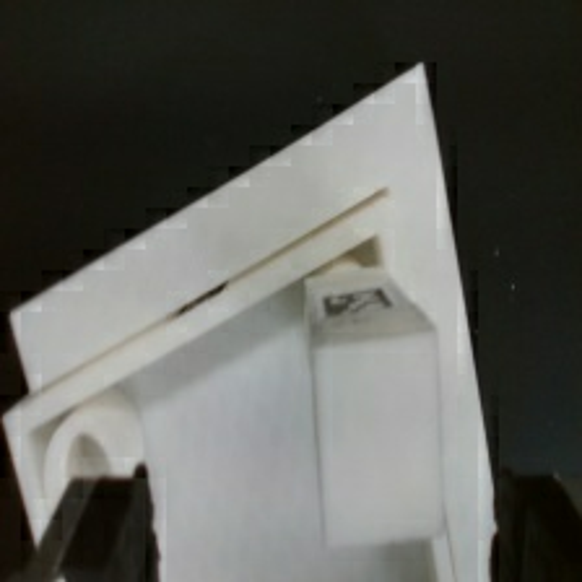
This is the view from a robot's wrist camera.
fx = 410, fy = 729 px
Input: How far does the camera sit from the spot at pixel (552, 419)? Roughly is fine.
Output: 8 in
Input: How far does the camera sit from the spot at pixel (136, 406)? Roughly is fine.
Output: 8 in
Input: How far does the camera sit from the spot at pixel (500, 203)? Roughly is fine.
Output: 7 in
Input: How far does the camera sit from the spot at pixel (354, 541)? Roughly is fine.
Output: 4 in
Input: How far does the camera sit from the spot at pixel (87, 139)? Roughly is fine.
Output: 7 in
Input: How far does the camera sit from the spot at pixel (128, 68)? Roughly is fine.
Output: 7 in
